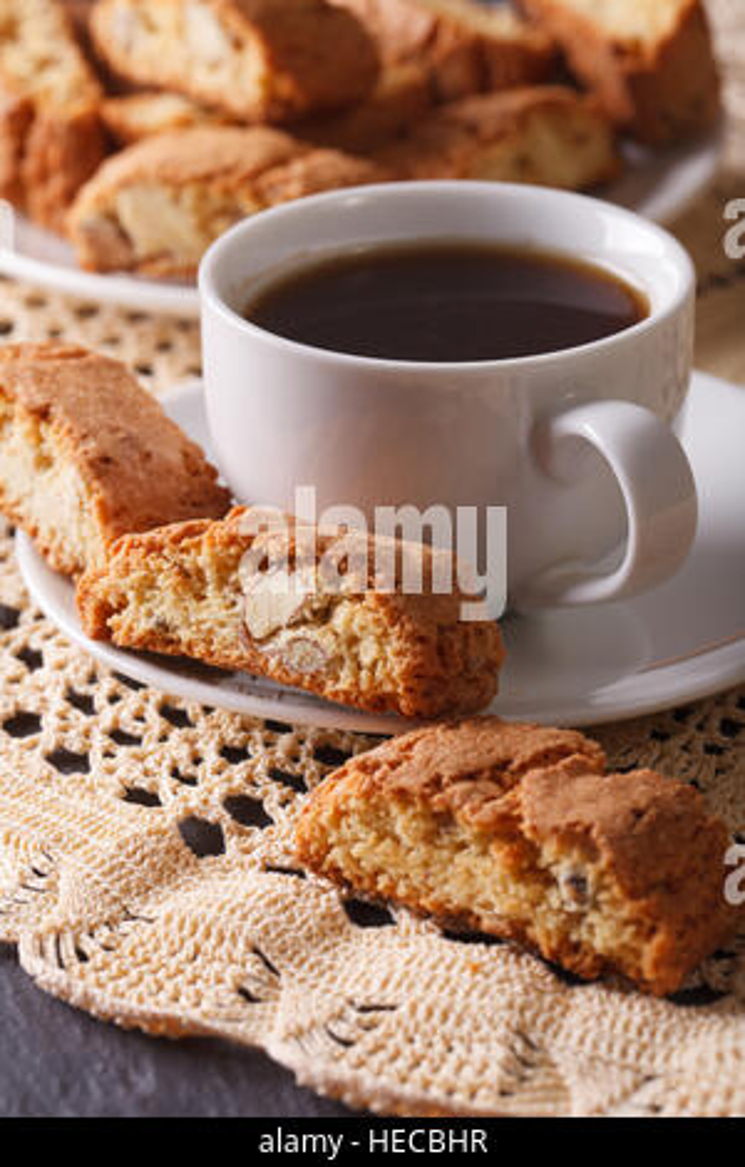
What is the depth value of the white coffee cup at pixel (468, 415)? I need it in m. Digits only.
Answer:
0.422
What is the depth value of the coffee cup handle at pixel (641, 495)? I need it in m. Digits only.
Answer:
0.414
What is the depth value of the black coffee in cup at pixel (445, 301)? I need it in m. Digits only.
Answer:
0.467
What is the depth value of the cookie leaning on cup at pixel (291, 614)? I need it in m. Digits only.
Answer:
0.404
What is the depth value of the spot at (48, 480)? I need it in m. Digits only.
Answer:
0.451
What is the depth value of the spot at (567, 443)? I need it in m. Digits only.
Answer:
0.427
